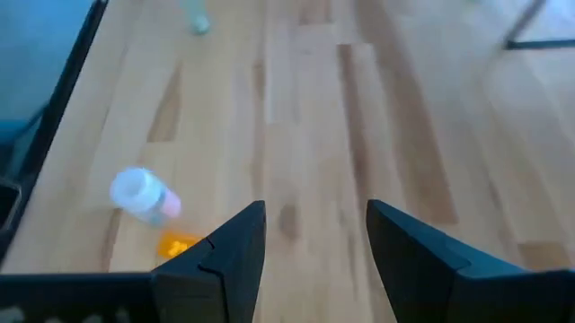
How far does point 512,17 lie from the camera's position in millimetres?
370

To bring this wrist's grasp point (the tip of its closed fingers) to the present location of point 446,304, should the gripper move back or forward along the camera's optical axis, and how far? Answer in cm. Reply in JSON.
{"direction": "back", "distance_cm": 4.8}

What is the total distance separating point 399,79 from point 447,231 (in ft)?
0.573

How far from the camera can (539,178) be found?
272 millimetres

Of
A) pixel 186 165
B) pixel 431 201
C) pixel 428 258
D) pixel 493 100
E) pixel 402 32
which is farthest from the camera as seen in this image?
pixel 402 32

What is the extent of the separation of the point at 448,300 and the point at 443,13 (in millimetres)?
420

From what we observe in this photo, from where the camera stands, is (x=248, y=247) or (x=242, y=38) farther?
(x=242, y=38)

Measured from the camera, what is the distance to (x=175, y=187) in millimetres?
279

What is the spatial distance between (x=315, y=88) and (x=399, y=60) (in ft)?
0.354

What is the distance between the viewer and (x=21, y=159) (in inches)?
11.49

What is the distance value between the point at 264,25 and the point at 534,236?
1.208 ft

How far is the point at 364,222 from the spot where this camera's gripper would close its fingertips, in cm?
16.2

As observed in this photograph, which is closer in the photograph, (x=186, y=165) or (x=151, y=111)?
(x=186, y=165)

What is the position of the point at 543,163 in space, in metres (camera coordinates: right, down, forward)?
(0.241, 0.001, 0.279)

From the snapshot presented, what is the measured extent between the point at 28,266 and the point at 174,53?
0.264 metres

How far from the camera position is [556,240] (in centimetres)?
24.6

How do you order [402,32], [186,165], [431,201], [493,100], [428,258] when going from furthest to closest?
[402,32] → [493,100] → [186,165] → [431,201] → [428,258]

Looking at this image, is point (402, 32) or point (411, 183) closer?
point (411, 183)

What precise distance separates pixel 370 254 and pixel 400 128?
0.438ft

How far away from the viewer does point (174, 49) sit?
36.2cm

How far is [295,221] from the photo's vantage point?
0.261 meters

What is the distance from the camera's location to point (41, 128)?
31.1cm

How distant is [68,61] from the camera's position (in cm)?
35.7

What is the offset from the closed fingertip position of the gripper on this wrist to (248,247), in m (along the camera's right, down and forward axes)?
(-0.023, 0.003, -0.033)

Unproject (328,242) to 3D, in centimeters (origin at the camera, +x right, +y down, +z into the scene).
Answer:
(2.9, 6.9, 25.1)

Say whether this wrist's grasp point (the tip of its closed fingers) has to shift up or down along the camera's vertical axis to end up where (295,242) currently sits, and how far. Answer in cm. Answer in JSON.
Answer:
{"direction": "down", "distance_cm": 5.0}

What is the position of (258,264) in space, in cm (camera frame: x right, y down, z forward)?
(-1.1, 3.1, 8.9)
